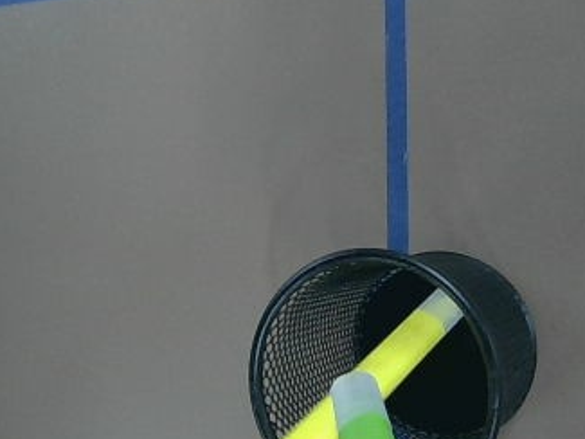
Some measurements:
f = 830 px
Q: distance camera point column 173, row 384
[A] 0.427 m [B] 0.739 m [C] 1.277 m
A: [A]
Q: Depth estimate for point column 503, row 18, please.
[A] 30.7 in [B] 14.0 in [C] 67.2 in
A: [B]
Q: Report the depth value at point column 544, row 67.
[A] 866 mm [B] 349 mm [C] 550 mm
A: [B]
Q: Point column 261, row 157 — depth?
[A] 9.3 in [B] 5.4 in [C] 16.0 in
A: [C]
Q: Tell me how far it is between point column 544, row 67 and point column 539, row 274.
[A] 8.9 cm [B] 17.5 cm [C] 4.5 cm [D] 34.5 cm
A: [A]
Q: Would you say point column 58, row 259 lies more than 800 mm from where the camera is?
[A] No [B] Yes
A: [A]
